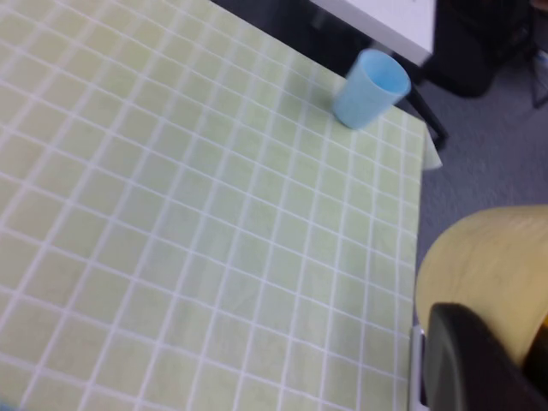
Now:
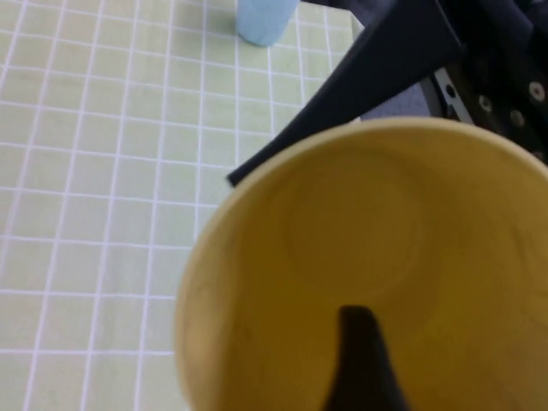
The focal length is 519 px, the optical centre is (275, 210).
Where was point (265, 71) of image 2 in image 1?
[348, 149]
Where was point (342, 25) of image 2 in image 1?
[417, 132]
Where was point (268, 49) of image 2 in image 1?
[353, 132]
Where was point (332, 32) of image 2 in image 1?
[408, 136]
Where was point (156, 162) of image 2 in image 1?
[246, 195]
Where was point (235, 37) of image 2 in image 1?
[330, 114]
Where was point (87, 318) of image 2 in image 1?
[165, 308]
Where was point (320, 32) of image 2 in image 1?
[398, 132]
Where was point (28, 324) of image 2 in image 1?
[116, 298]
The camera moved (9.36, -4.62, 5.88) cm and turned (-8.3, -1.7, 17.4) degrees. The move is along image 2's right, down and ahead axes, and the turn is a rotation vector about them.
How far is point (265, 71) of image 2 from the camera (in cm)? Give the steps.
Match in image 1: (348, 149)
Lens distortion: small
Without the rotation = (348, 149) rotated by (8.3, 1.7, -17.4) degrees = (332, 49)
Shift in x = 332 − 265 = 67 px
Pixels from centre = 332 − 275 = 57 px
Depth = (focal length × move right − pixels from centre × move ahead) / shift = (519 × 9.36 − 57 × 5.88) / 67 = (4857.84 − 335.16) / 67 = 4522.68 / 67 = 67.5 cm
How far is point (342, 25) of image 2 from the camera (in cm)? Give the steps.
Match in image 1: (417, 132)
Lens distortion: small
Without the rotation = (417, 132) rotated by (8.3, 1.7, -17.4) degrees = (396, 9)
Shift in x = 396 − 342 = 54 px
Pixels from centre = 396 − 275 = 121 px
Depth = (focal length × move right − pixels from centre × move ahead) / shift = (519 × 9.36 − 121 × 5.88) / 54 = (4857.84 − 711.48) / 54 = 4146.36 / 54 = 76.8 cm
